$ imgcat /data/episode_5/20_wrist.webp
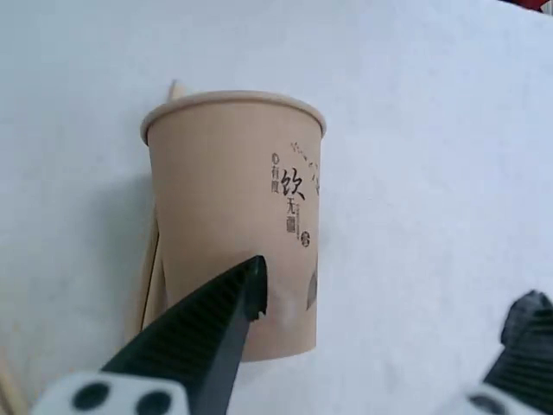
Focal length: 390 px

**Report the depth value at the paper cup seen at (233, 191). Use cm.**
Roughly 12.9 centimetres.

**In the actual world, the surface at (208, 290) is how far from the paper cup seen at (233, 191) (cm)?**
Roughly 3.5 centimetres.

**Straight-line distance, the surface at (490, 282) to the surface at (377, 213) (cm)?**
Roughly 6.7 centimetres.

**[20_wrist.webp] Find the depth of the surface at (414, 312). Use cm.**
Roughly 19.3 centimetres.

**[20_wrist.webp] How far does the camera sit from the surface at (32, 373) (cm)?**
Roughly 16.7 centimetres.

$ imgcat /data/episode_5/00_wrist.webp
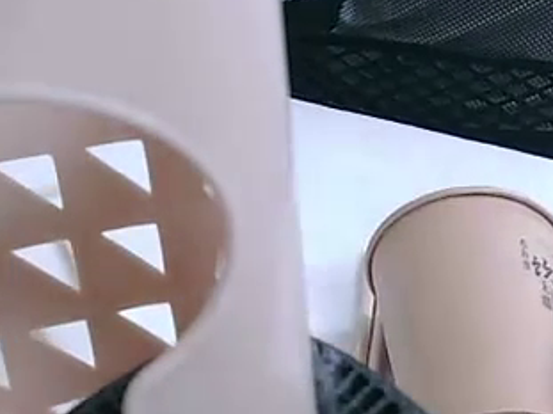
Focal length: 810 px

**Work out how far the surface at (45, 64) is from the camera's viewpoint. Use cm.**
Roughly 7.9 centimetres.

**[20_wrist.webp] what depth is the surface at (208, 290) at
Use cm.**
Roughly 11.0 centimetres.

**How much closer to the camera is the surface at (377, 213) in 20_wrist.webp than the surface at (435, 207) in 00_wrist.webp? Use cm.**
7.0 centimetres.

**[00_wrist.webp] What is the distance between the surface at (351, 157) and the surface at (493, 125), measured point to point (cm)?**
Roughly 38.9 centimetres.

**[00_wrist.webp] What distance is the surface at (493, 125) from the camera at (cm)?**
Roughly 77.7 centimetres.

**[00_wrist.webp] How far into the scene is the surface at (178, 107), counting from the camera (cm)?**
Roughly 8.4 centimetres.

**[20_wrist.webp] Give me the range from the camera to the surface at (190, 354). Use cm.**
Roughly 8.7 centimetres.

